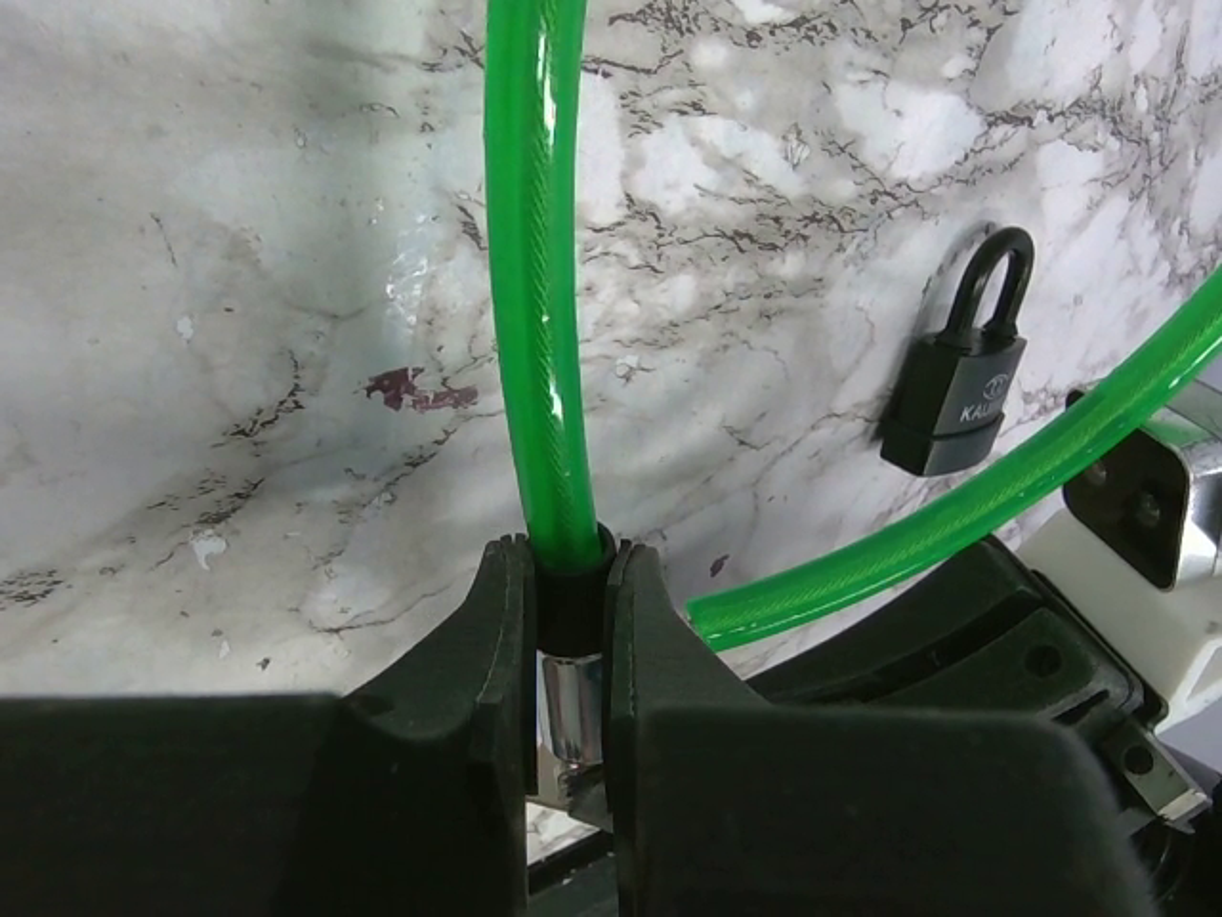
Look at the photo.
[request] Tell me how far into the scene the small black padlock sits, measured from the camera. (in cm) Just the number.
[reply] 26.9
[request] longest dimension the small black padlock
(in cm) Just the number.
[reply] 9.0
